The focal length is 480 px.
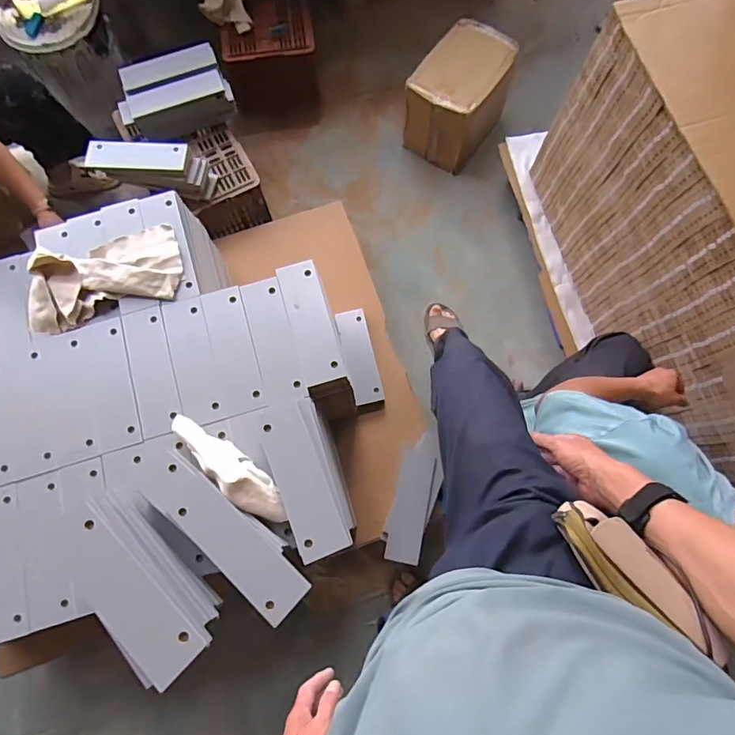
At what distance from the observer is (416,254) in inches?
57.91

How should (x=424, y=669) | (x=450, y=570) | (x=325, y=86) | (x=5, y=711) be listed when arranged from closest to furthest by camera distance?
(x=424, y=669) → (x=450, y=570) → (x=5, y=711) → (x=325, y=86)

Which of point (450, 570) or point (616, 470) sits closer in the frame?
point (450, 570)

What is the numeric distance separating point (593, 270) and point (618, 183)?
9.48 inches

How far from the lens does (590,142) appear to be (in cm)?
112.0

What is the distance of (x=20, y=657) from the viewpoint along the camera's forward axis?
3.854 ft

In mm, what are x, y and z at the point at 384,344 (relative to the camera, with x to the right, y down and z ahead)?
(47, -61, 1303)

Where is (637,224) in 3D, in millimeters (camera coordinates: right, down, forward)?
(600, -318, 1055)

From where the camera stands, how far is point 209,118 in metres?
1.375

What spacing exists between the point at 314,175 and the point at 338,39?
488 millimetres

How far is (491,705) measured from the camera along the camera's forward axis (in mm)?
249

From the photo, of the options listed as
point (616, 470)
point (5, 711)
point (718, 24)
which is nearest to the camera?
point (616, 470)

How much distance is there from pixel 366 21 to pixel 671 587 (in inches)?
75.00

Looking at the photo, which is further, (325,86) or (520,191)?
(325,86)

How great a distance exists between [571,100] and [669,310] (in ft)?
1.800

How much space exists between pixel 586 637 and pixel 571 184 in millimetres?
1200

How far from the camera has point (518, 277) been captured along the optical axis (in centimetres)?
149.3

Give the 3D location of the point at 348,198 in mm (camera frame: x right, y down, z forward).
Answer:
(-63, -577, 1636)

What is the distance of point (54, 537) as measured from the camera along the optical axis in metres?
0.858

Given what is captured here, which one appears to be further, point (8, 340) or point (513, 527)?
point (8, 340)

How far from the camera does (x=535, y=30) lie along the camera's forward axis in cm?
172.3

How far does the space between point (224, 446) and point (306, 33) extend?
1.321m

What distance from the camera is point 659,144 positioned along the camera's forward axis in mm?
929
